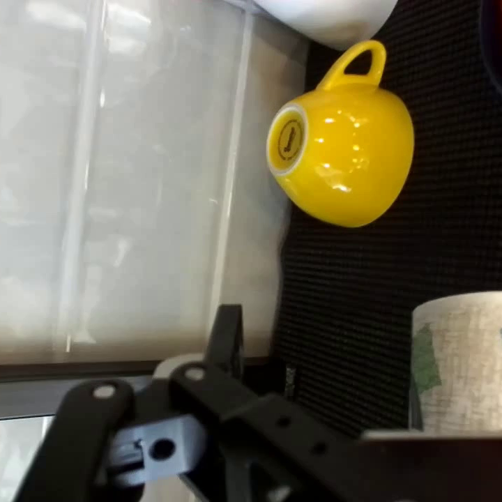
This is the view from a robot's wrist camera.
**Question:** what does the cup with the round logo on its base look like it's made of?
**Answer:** it looks like glazed ceramic.

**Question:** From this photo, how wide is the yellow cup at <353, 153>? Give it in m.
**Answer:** 0.090

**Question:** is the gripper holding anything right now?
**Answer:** no, it doesn't seem to be holding anything.

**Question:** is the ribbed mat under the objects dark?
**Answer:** yes, the mat is black.

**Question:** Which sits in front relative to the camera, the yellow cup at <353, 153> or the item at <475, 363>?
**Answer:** item at <475, 363>

